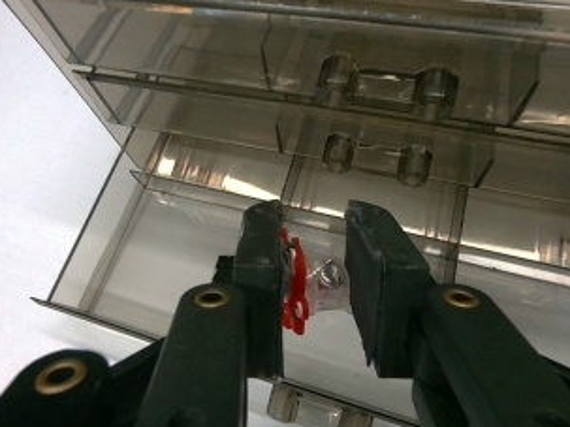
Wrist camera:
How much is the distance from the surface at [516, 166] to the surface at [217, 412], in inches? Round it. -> 5 in.
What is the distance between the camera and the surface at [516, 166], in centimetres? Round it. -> 13 cm.
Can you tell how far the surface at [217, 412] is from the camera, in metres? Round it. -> 0.05 m.
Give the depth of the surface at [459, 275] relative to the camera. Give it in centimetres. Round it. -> 17 cm.
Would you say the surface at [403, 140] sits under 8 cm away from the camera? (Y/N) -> N.
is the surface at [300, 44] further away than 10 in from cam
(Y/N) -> N.
